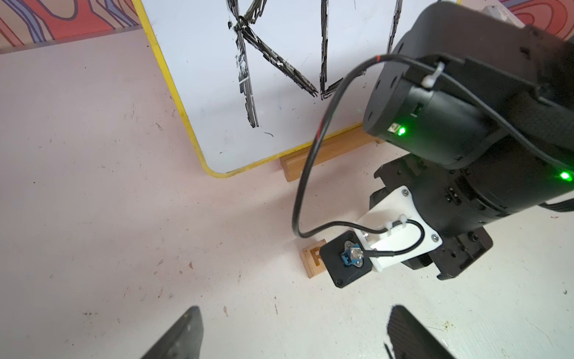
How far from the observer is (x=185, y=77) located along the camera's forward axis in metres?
0.22

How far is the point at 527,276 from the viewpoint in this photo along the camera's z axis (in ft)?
1.03

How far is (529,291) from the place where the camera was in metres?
0.31

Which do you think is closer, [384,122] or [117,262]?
[384,122]

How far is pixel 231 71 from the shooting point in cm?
23.2

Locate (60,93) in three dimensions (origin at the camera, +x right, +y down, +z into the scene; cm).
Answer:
(-34.1, -12.1, 38.6)

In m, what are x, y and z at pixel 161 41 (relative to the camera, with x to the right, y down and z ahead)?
(-0.098, -0.101, 0.198)

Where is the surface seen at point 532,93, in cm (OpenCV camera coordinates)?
(11.4, -3.7, 11.0)

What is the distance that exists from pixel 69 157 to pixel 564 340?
2.181 feet

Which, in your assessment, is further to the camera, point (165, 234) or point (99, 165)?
point (99, 165)

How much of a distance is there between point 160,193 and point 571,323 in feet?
1.78

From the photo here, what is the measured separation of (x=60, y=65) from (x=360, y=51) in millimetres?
462

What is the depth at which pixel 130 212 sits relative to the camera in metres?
0.32

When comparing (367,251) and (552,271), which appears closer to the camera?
(367,251)

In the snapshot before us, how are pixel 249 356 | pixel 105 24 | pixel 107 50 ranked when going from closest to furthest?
pixel 249 356 → pixel 107 50 → pixel 105 24

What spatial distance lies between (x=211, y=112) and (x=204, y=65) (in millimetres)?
40

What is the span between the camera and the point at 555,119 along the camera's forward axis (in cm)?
11.1

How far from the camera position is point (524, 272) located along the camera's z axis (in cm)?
31.7

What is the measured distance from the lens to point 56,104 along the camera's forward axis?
0.38 metres

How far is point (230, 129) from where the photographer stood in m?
0.26

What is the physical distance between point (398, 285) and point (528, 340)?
0.16 m

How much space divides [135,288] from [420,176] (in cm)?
31.4

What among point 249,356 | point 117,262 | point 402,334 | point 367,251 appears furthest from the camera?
point 117,262
